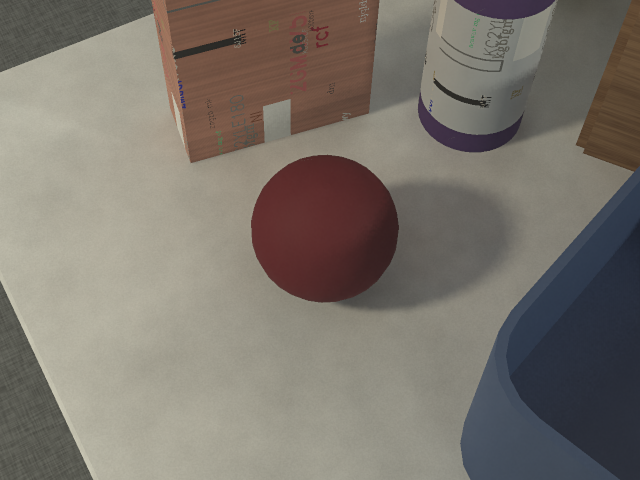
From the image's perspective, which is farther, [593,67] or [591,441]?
[593,67]

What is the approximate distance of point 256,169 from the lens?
1.653 ft

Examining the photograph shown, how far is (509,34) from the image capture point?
17.28 inches

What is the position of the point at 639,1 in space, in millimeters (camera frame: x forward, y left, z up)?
(428, -139, 103)

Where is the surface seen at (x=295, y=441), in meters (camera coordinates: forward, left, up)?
(0.427, 0.011, -0.087)

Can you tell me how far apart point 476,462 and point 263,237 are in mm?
130

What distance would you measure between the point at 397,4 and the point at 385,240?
19.7 centimetres

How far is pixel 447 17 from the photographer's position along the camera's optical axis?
44.8 centimetres

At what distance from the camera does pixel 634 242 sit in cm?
48.1

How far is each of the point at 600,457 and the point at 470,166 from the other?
6.37 inches

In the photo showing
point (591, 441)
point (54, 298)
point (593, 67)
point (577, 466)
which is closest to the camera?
point (577, 466)

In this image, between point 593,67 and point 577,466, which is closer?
point 577,466

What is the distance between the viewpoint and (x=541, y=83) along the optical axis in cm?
53.8

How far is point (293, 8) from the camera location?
43.9 cm

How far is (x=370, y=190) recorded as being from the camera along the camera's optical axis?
1.392ft

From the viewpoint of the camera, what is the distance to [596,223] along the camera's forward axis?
0.384 meters

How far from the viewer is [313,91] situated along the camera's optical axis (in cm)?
49.2

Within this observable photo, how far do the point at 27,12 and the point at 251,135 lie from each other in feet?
4.028

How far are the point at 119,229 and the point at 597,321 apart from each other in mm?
233

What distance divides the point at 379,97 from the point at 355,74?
0.041 meters

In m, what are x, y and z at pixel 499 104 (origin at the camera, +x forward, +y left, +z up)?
(0.481, -0.088, 0.066)

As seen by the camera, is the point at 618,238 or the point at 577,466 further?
the point at 618,238

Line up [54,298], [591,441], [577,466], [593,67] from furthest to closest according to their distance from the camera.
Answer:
[593,67] → [54,298] → [591,441] → [577,466]
